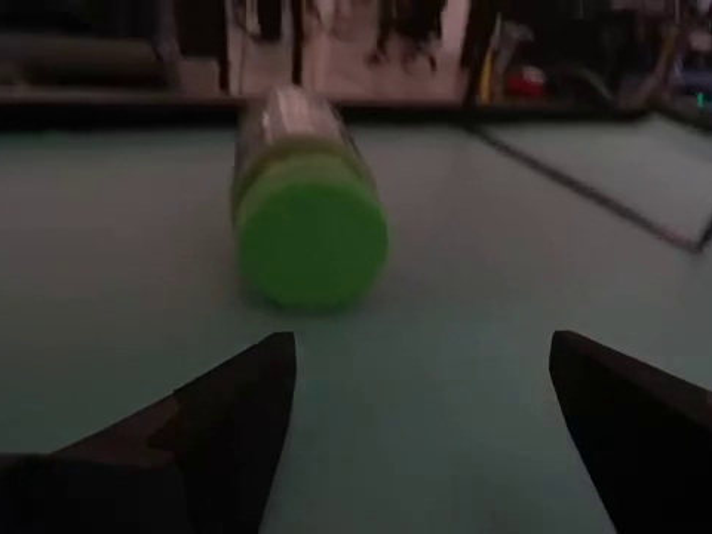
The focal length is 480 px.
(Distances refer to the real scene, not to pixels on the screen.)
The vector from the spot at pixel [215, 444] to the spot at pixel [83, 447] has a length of 1.6 centimetres.
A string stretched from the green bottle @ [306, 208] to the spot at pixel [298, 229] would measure 0.7 centimetres.
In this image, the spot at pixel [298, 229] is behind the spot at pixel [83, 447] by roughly 9.1 centimetres.
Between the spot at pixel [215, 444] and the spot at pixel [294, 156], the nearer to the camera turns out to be the spot at pixel [215, 444].
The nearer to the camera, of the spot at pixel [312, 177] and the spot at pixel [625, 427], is the spot at pixel [625, 427].
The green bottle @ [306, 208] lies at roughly 15.0 centimetres from the camera.
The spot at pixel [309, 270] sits 16.2 centimetres from the camera.
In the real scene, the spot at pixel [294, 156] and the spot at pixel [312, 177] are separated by 1.5 centimetres, point to point.
